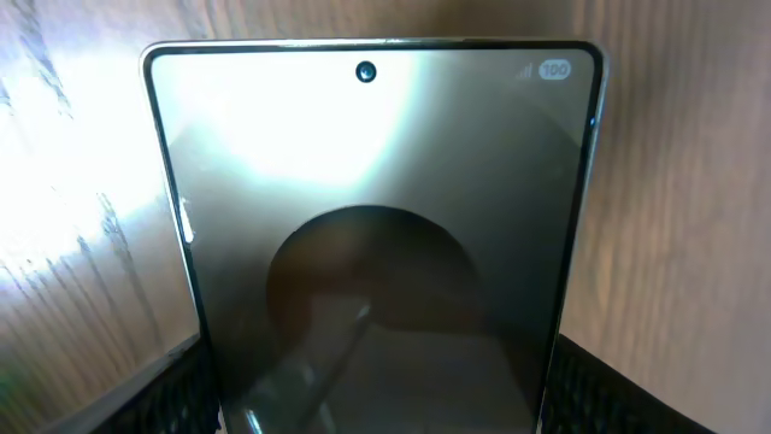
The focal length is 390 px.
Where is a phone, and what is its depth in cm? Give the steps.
Position in the image: (376, 160)
Edges: (180, 236), (574, 236)
Span in pixels = 574 - 180 = 394 px
Real span: about 7.2 cm
Distance = focal length * real span / span in pixels = 390 * 7.2 / 394 = 7.1 cm
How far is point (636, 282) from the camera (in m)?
0.283
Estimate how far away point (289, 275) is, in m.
0.074
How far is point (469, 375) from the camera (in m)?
0.082
